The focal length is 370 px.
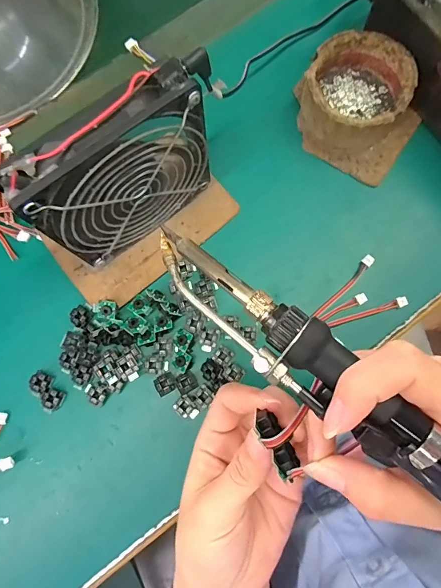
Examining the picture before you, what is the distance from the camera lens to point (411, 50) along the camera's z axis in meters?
0.275

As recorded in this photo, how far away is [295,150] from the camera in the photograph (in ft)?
1.048

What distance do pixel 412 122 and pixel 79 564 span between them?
439 millimetres

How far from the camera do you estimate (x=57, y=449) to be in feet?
0.941

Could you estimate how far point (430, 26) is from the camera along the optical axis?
252 millimetres

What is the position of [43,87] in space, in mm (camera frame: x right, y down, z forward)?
(-156, -183, 324)

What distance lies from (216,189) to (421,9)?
0.200 metres

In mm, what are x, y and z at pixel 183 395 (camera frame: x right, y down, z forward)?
(-27, 76, 282)

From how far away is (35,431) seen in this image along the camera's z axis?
28.9 cm

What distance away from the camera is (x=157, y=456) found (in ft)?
0.928

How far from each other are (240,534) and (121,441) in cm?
13.0

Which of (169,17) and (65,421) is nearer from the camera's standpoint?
(65,421)

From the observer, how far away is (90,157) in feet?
0.617

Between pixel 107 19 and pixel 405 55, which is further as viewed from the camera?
pixel 107 19

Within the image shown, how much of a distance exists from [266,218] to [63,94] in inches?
8.78

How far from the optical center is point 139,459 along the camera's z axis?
28.4cm

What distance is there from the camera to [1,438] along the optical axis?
28.7 centimetres

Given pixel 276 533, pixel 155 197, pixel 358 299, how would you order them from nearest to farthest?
pixel 276 533 → pixel 155 197 → pixel 358 299

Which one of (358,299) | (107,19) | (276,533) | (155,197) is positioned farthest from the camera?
(107,19)

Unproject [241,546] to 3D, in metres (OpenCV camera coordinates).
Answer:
(0.011, 0.128, 0.191)

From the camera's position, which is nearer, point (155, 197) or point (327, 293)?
point (155, 197)

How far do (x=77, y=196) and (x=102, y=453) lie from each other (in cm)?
19.3

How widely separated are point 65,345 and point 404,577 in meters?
0.263
